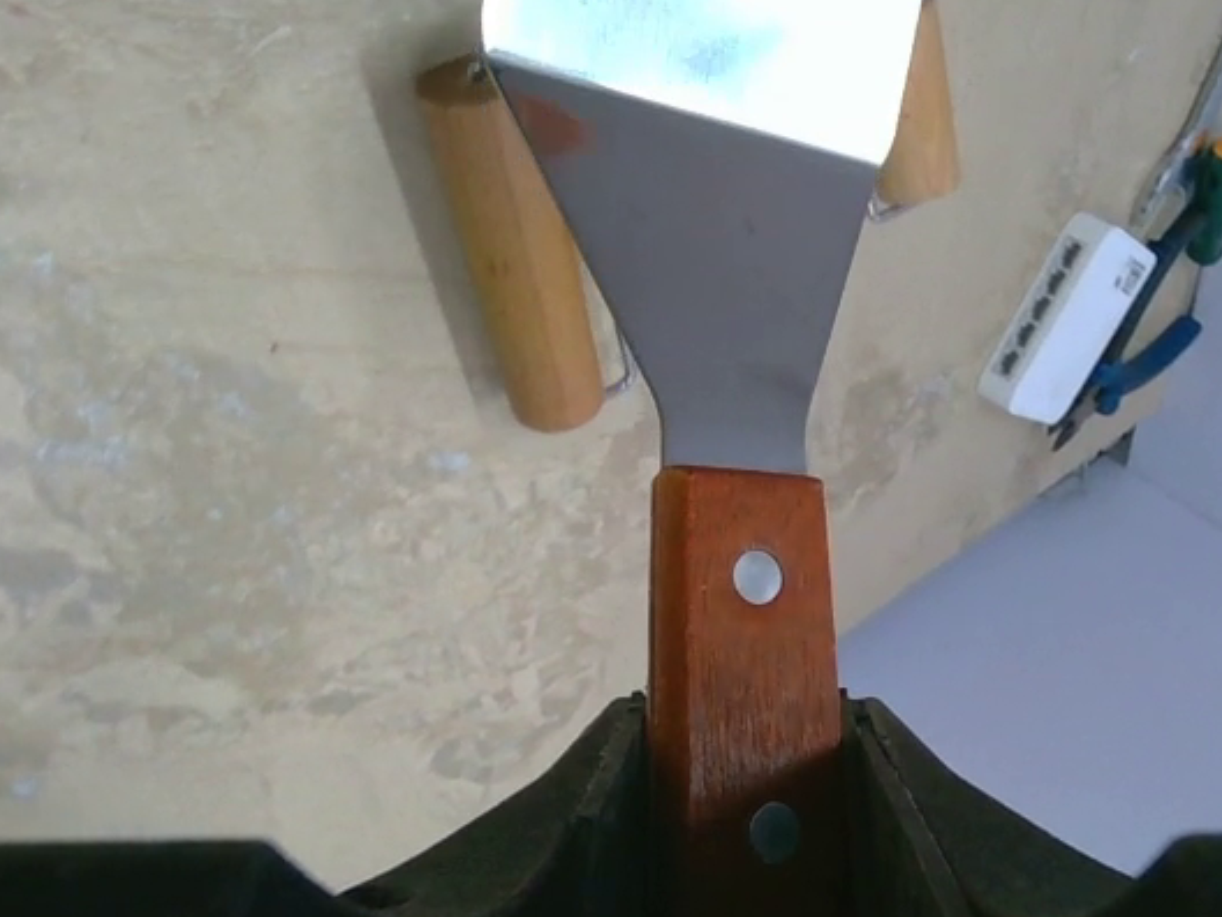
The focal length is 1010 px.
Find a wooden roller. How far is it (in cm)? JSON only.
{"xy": [517, 244], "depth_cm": 26.1}
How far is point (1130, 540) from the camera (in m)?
0.711
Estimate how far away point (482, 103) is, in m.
0.235
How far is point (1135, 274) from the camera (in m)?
0.526
